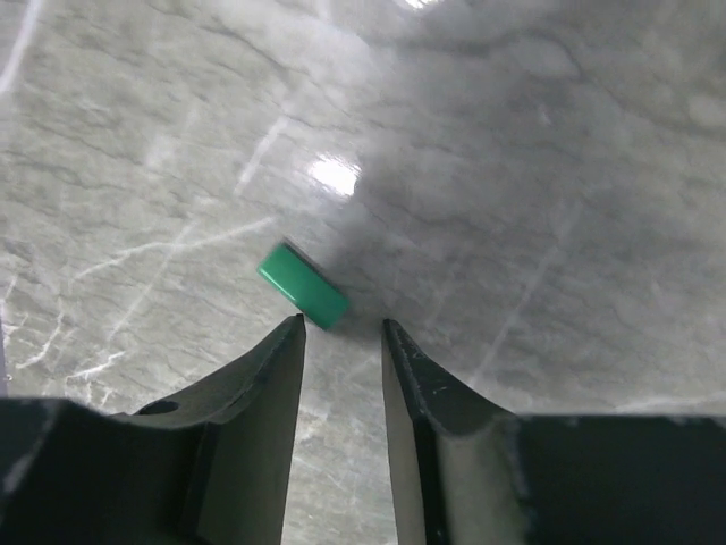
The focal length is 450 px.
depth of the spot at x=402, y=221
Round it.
13 cm
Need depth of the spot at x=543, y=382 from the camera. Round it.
15 cm
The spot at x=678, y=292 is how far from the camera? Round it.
12 cm
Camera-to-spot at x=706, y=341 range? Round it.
13 cm
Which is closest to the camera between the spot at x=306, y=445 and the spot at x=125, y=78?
The spot at x=125, y=78
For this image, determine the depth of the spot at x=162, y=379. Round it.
19 cm
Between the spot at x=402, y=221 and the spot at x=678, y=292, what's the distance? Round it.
8 cm
